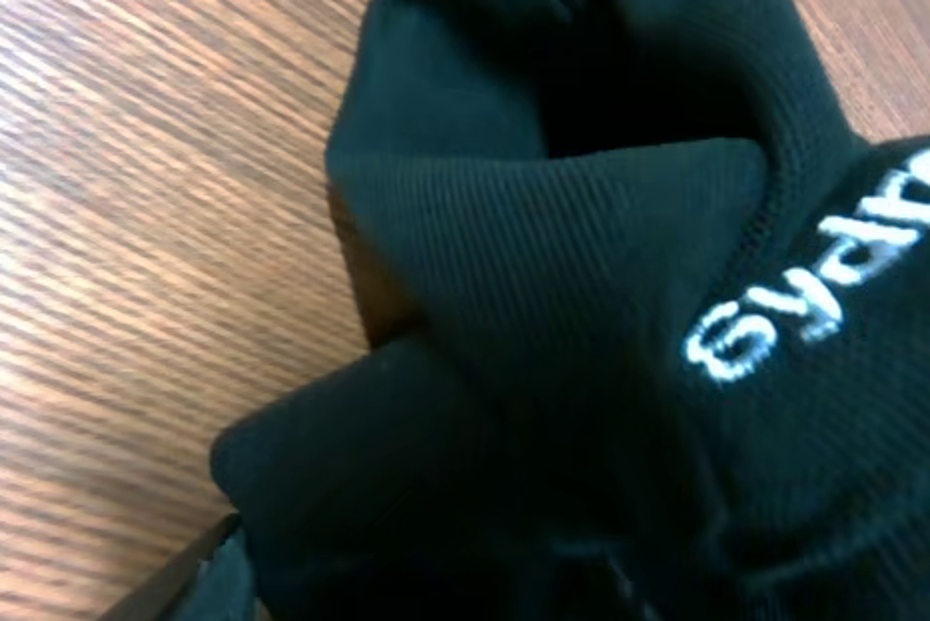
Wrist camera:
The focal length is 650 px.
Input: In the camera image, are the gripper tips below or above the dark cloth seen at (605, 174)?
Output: Below
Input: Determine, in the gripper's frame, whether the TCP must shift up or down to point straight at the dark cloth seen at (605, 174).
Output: Up
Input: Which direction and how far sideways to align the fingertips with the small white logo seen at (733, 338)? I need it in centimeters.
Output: Right: 3.9 cm
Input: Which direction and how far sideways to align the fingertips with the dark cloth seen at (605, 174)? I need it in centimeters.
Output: Right: 2.5 cm
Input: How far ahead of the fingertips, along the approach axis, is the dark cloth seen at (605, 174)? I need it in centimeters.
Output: 1.4 cm
